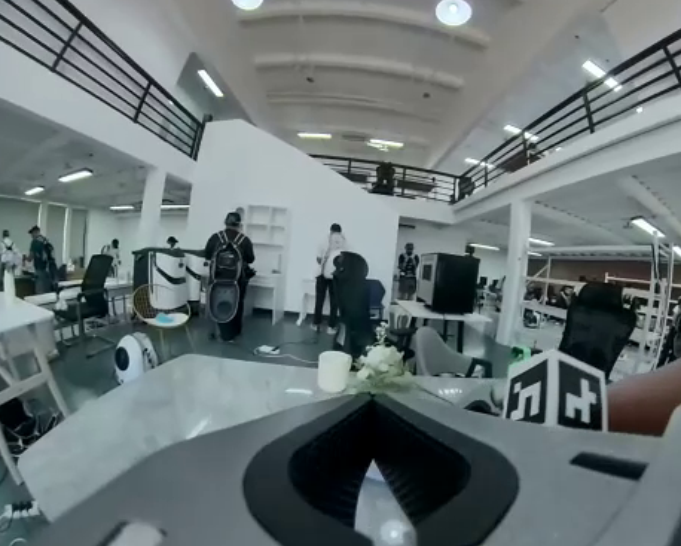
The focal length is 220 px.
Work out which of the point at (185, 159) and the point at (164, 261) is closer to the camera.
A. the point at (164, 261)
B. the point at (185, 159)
A. the point at (164, 261)
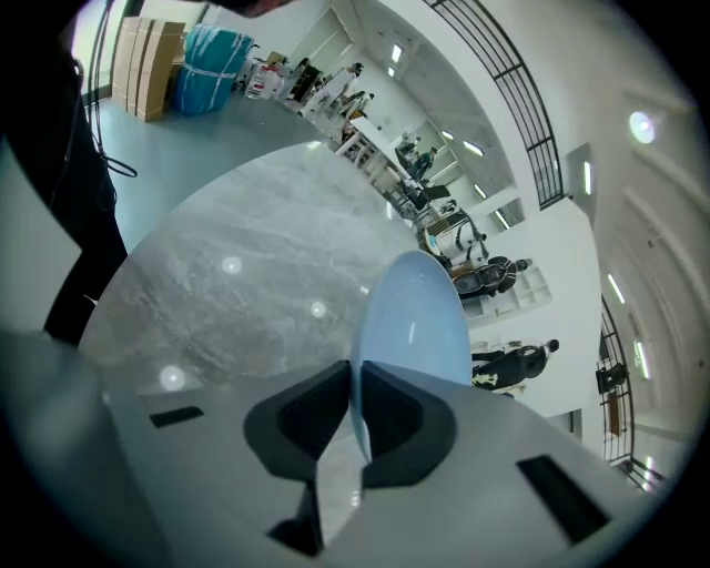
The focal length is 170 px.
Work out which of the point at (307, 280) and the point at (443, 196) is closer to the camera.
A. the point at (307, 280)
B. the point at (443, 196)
A. the point at (307, 280)
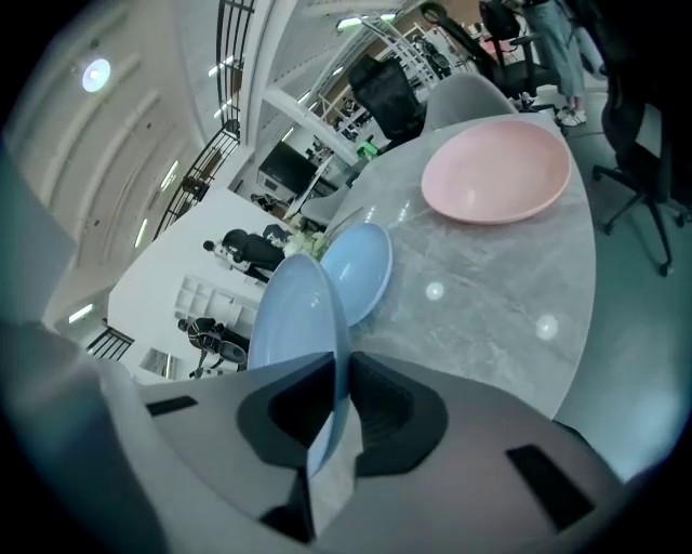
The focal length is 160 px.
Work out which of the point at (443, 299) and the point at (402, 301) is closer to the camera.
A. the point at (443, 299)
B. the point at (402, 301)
A. the point at (443, 299)
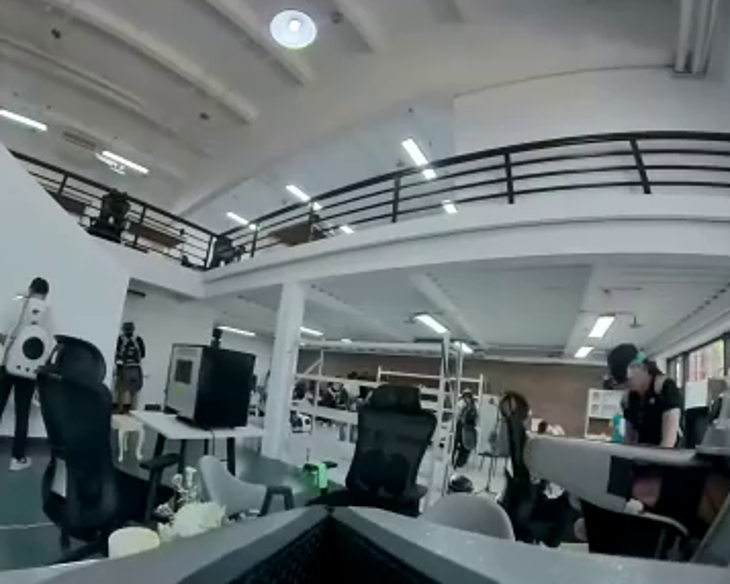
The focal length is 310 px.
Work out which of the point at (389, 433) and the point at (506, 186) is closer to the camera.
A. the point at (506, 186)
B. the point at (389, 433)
B. the point at (389, 433)
